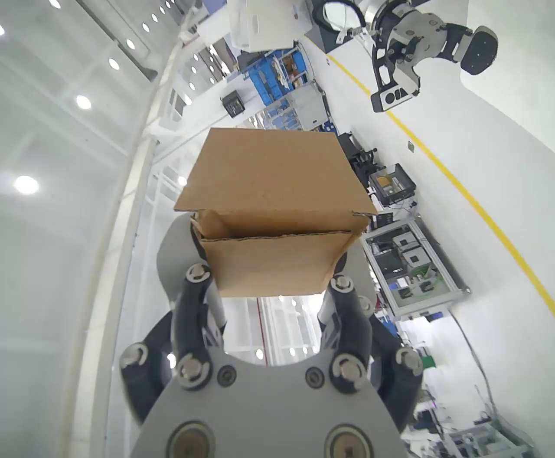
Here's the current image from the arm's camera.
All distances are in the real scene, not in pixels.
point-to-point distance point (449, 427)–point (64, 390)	9.89 m
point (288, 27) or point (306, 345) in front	point (288, 27)
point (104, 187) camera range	6.52 m
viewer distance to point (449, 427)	5.22 m
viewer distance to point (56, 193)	5.15 m
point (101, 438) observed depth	3.35 m
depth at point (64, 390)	3.85 m
